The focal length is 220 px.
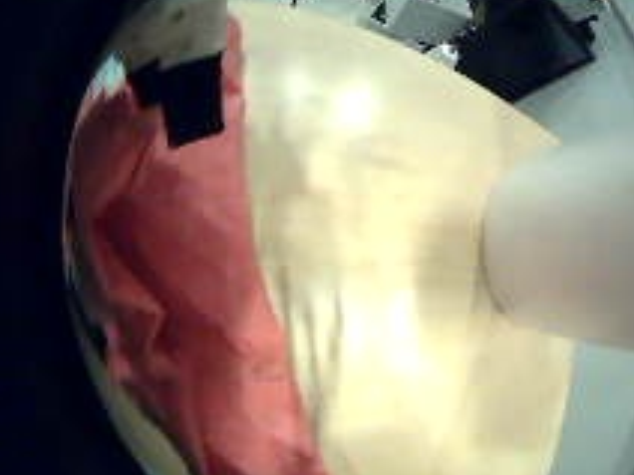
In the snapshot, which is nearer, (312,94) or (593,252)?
(593,252)

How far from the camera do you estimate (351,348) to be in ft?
0.437

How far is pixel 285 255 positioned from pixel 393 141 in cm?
9.6

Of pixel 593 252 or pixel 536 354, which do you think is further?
pixel 536 354

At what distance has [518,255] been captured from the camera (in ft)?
0.320

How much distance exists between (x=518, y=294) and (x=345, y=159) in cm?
14.3

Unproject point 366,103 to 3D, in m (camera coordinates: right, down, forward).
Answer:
(0.024, -0.088, 0.139)

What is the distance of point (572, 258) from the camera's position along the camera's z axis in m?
0.059

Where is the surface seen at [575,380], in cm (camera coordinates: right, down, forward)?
(70.7, 53.1, 31.2)

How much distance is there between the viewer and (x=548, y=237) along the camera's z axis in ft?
0.244

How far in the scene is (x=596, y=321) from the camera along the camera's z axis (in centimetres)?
4.8

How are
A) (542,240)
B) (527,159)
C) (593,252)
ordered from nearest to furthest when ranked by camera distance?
(593,252)
(542,240)
(527,159)

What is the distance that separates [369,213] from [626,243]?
14.1 centimetres

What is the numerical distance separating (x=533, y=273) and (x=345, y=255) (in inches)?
4.51

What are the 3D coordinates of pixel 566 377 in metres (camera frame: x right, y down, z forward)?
(0.271, 0.204, 0.134)

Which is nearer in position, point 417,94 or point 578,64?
point 417,94

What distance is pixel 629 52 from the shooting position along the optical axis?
0.194 ft

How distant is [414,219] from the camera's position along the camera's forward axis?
137 millimetres

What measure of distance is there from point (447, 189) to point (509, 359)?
0.545 ft

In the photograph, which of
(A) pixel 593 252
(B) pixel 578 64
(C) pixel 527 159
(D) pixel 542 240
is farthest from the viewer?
(B) pixel 578 64

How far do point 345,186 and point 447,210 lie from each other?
72 millimetres

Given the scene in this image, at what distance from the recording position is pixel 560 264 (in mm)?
67

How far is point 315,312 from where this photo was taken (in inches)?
5.27
